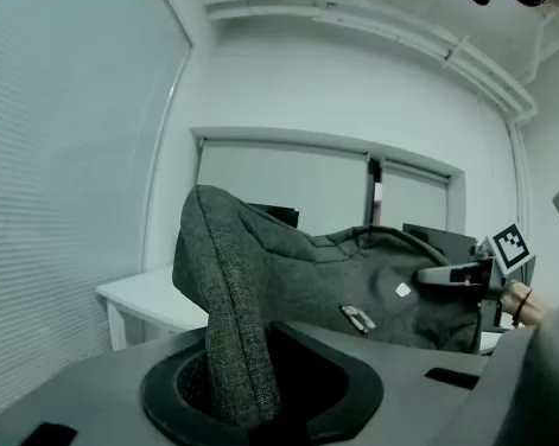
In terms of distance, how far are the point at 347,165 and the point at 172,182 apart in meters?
1.25

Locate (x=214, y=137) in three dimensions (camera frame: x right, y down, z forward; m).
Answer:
(-0.496, -0.690, 1.286)

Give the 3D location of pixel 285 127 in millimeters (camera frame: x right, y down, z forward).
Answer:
(52, -642, 1144)

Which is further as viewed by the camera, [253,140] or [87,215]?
[253,140]

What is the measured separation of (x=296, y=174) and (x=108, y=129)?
45.15 inches

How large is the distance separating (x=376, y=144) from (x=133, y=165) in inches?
59.35

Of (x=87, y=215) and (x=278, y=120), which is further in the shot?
(x=278, y=120)

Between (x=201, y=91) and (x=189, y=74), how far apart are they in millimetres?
182

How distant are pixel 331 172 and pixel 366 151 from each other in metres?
0.32

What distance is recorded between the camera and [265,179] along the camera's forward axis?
1.29 meters

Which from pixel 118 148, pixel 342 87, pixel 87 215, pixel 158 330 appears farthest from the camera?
pixel 342 87

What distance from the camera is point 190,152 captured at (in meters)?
1.23

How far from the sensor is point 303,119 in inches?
45.24

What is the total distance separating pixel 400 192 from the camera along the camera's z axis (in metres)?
1.32

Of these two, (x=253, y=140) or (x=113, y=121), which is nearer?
(x=113, y=121)

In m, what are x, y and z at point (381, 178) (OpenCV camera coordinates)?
(0.798, -0.349, 1.326)

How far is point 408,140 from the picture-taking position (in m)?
1.16

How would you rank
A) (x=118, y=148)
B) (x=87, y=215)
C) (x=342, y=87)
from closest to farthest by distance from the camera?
1. (x=87, y=215)
2. (x=118, y=148)
3. (x=342, y=87)

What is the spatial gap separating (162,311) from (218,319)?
68.7 cm

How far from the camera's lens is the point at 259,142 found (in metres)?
1.31

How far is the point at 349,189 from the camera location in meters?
1.29

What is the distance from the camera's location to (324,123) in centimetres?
114.7

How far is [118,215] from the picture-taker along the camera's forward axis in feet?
2.21
